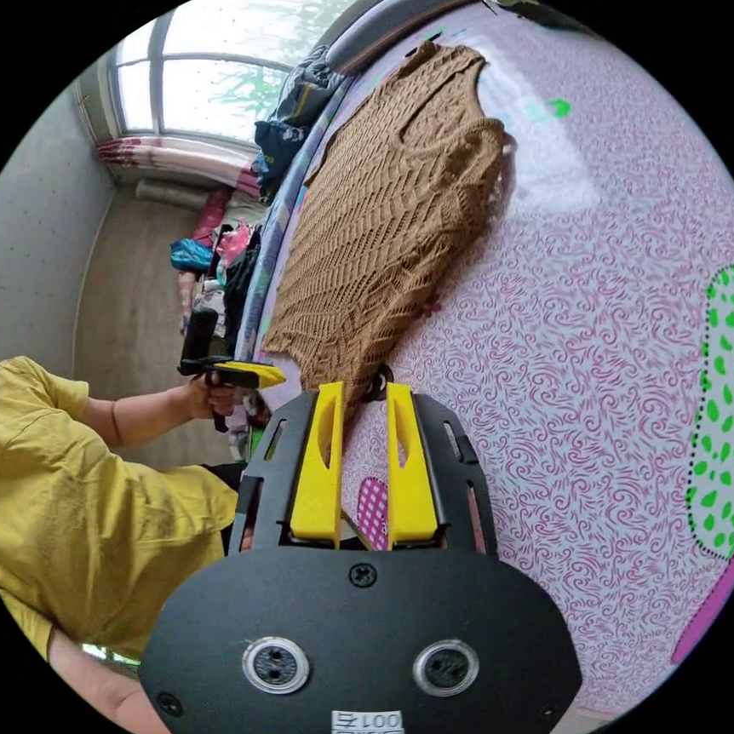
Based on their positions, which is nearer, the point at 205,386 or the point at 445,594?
the point at 445,594

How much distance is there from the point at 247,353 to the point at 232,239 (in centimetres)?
101.9

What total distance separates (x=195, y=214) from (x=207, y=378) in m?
2.738

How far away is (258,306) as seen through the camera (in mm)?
707

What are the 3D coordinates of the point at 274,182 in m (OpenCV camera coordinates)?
(-0.463, -0.968, 0.990)

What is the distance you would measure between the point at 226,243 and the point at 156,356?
1499 millimetres

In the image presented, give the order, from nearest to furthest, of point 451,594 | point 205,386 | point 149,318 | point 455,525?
1. point 451,594
2. point 455,525
3. point 205,386
4. point 149,318

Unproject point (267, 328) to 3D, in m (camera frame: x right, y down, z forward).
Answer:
(-0.260, -0.105, 0.597)

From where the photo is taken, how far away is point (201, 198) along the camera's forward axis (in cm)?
172.6

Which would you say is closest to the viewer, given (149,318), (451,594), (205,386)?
(451,594)

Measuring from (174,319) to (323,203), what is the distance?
7.727 feet

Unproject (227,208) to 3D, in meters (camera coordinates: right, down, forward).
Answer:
(-1.295, -1.546, 1.786)

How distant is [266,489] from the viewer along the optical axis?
6.4 centimetres

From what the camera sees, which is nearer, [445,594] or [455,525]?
[445,594]

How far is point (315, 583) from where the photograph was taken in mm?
37

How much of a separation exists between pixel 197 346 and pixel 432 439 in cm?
36.6

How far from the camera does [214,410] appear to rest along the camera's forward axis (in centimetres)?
34.6

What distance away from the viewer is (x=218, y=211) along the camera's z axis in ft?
5.785

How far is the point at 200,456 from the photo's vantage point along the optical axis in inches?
82.69

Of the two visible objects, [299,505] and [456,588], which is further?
[299,505]

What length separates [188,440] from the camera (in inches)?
79.96

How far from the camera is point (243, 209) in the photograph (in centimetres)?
180.9

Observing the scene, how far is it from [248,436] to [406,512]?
2.608m
